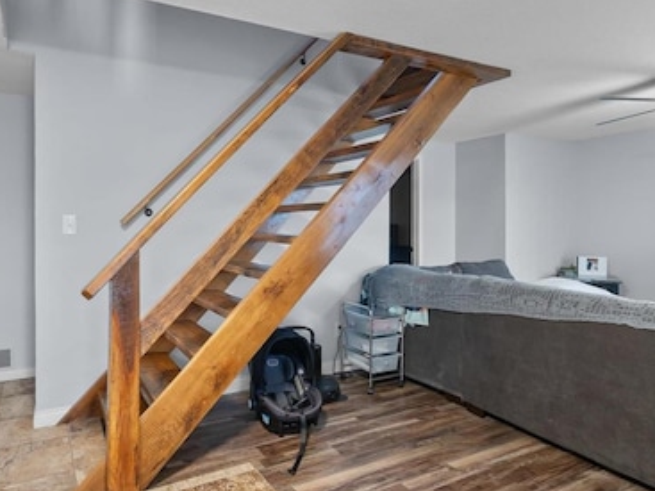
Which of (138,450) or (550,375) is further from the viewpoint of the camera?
(550,375)

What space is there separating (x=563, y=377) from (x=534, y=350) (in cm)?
19

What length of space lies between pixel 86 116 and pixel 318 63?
1.42 m

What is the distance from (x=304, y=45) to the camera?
337cm

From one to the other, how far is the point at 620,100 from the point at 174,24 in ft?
11.9

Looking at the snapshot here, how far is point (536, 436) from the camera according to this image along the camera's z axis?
2.76 metres

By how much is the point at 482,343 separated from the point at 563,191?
12.5 ft

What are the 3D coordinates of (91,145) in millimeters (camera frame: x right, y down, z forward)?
(-1435, -604, 2604)

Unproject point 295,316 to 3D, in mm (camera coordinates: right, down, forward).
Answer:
(-274, 546, 3511)

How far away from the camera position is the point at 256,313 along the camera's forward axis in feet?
7.17

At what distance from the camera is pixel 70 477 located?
197cm

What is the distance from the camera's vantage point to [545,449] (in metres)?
2.65

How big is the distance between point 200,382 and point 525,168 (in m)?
4.87

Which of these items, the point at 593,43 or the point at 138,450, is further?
the point at 593,43

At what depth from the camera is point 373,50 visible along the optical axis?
2.73 metres

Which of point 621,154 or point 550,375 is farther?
point 621,154

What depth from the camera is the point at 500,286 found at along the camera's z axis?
9.60 ft

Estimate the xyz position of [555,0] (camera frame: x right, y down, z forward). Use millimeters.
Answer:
(1019, -1122, 2295)

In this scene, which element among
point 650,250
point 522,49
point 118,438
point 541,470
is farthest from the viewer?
point 650,250

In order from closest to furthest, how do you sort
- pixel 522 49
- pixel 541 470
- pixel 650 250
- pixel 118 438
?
pixel 118 438
pixel 541 470
pixel 522 49
pixel 650 250

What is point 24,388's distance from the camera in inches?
116

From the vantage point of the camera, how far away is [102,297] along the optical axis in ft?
8.78

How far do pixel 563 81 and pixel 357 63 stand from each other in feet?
4.77
